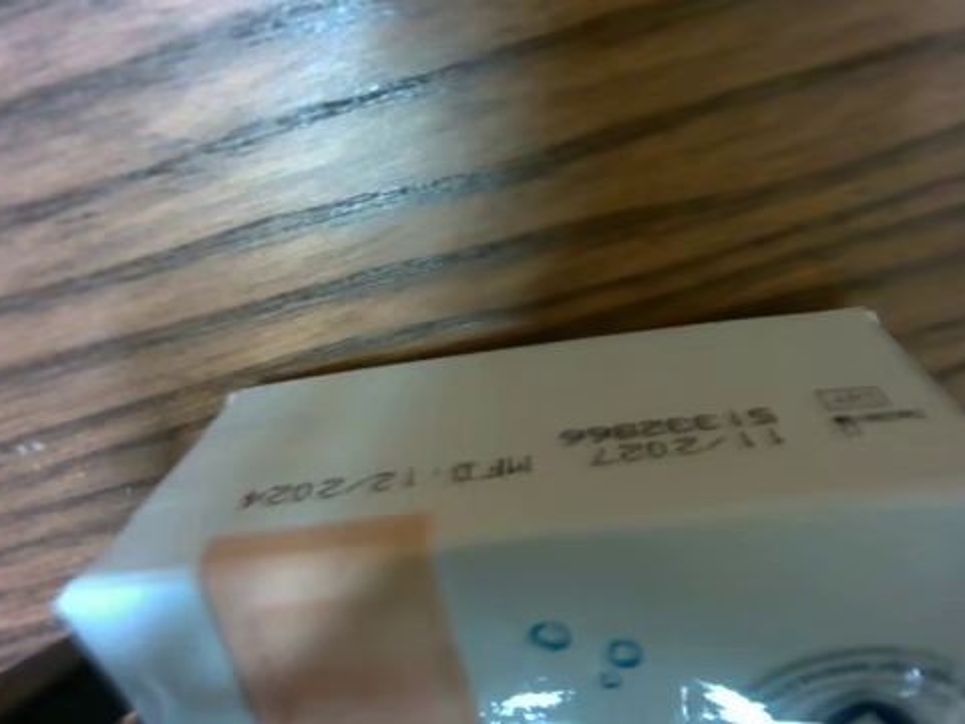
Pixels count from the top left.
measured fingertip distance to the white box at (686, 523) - 5.3 cm
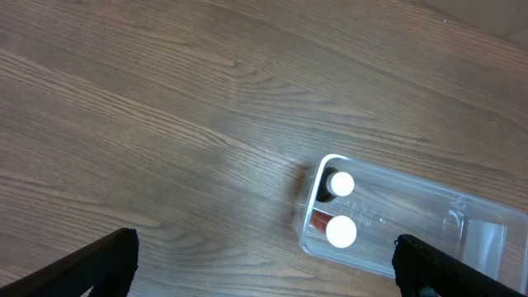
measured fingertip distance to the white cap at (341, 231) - 22.2 cm
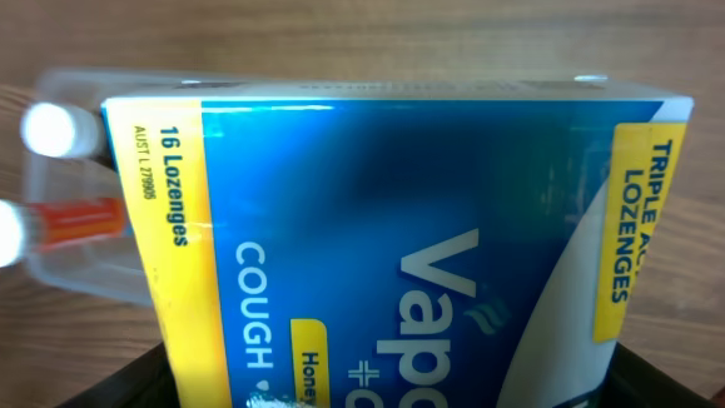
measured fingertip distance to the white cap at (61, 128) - 22.7 cm
